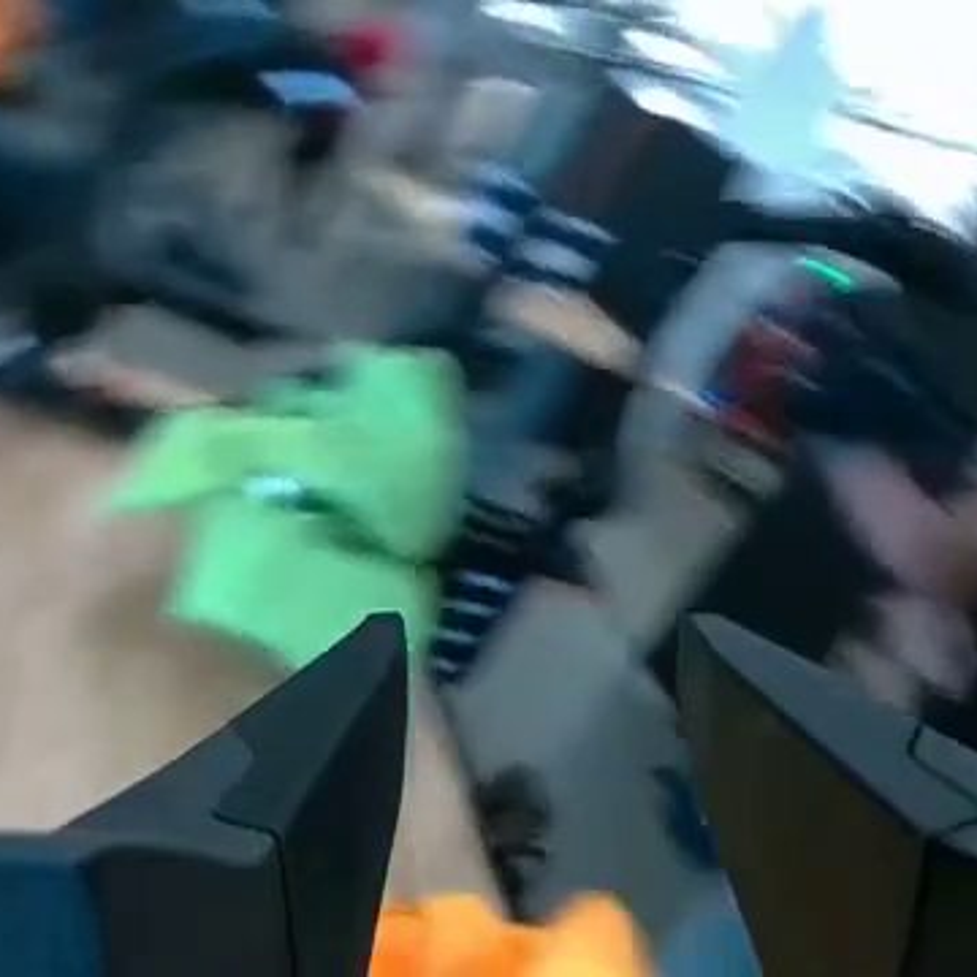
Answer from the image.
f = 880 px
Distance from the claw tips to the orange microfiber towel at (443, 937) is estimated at 33.9 centimetres.
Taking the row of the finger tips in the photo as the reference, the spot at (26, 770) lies below it.
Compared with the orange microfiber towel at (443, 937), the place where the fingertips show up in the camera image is higher.
